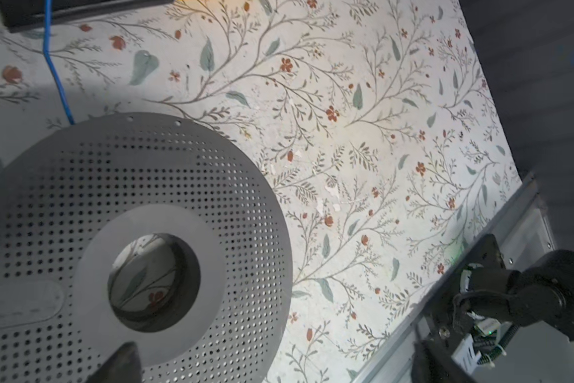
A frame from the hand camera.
<question>In the picture, is moving to the grey spool seen at column 122, row 177 from the centre a move away from or towards the left edge?
[a] away from
[b] towards</question>
<answer>[b]</answer>
<question>Which answer, left or right, is the mistaken side of the gripper where the grey spool seen at column 122, row 177 sits in the camera view?
[a] left
[b] right</question>
<answer>[b]</answer>
